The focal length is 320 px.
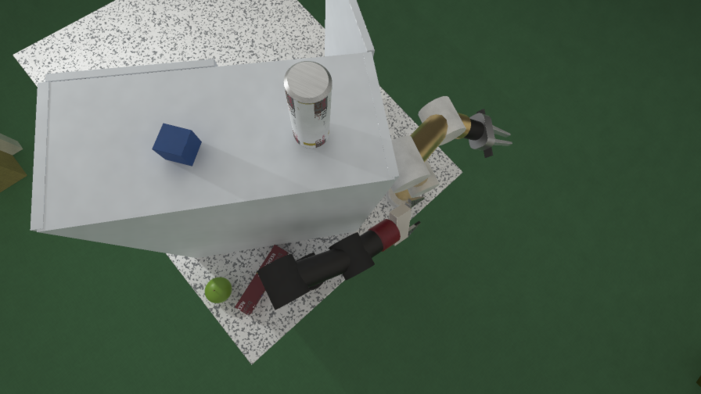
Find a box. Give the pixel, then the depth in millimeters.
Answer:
(256, 285), 904 millimeters

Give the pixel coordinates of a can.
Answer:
(309,102)

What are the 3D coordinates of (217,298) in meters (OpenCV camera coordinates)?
(-0.357, 0.273, 0.867)

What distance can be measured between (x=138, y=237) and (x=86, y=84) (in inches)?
9.65

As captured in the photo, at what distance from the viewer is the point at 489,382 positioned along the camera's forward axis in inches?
62.40

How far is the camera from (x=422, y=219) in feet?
5.770

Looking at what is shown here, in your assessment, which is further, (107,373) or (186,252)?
(107,373)

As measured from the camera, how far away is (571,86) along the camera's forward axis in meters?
2.065

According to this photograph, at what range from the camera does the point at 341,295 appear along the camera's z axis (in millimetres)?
1623

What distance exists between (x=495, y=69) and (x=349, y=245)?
187.7 cm

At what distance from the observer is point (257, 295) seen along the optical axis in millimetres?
898

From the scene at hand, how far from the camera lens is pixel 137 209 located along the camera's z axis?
0.431 meters

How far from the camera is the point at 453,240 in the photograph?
174.5 centimetres

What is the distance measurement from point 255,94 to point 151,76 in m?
0.155

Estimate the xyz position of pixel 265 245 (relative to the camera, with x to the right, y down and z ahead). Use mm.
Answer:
(-251, 145, 952)

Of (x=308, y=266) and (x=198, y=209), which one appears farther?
(x=308, y=266)

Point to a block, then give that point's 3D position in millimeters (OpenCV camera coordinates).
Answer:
(177, 145), at (-225, -68, 418)

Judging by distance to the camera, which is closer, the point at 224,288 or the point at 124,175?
the point at 124,175

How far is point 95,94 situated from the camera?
0.465 meters

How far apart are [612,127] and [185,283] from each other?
8.625 feet
